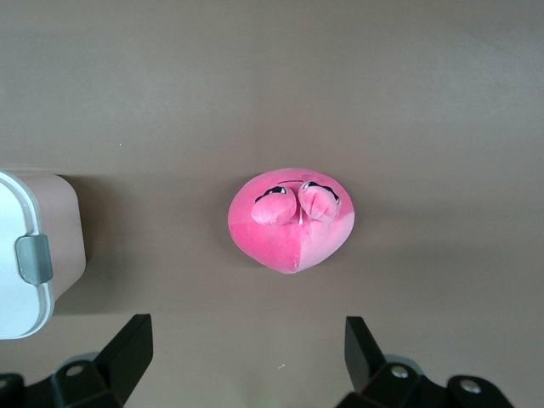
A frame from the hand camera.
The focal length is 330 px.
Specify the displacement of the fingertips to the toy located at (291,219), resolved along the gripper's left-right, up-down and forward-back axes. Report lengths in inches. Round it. Right by 1 in; up by 0 in; forward by 10 in.
